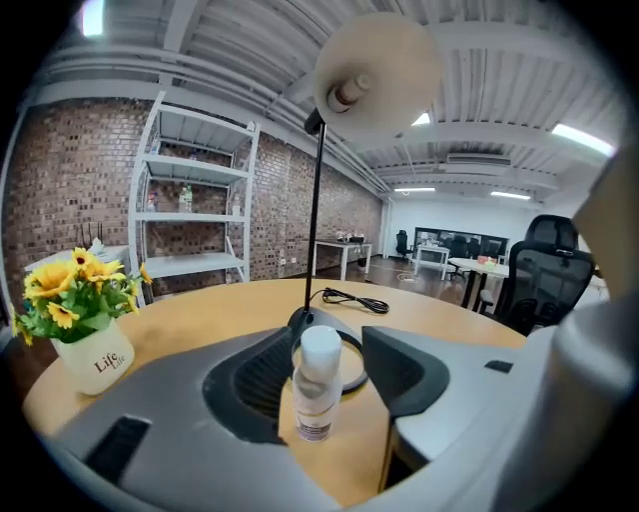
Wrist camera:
Camera-to-pixel <441, 207> range? Answer in centimeters. No need to be exact. Answer: ~421 centimetres
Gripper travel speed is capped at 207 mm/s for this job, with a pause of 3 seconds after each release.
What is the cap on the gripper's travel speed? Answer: 207 mm/s
How much farther away does pixel <338, 188> sit than pixel <300, 196>? Answer in centimeters. No need to be exact. Answer: ~85 centimetres
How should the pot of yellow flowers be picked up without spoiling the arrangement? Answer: Hold it by the sides of the pot and keep it upright, without squeezing the petals.
Estimate how far from the lens the bottle at <318, 386> is. Answer in centimeters. No need to be exact. Answer: ~9 centimetres
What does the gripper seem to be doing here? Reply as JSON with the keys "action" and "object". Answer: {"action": "grasping or releasing", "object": "white bottle"}
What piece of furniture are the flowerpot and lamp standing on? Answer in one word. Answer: Table
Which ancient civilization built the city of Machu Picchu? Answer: Machu Picchu was built by the Inca in the 15th century.
